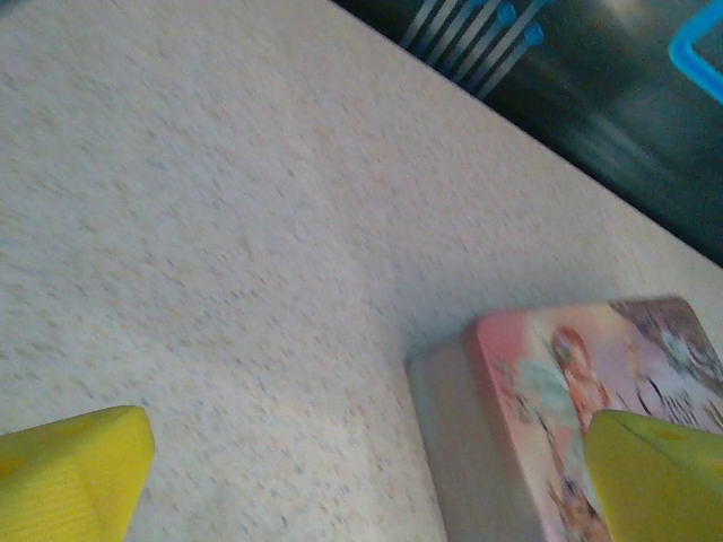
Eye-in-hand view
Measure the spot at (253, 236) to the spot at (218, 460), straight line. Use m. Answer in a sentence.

A straight line from the spot at (253, 236) to the spot at (218, 460) would be 0.147 meters long.

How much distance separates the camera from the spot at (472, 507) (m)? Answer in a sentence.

The spot at (472, 507) appears at a camera distance of 0.256 meters.

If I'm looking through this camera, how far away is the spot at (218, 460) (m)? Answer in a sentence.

Judging by eye, the spot at (218, 460) is 0.242 meters from the camera.

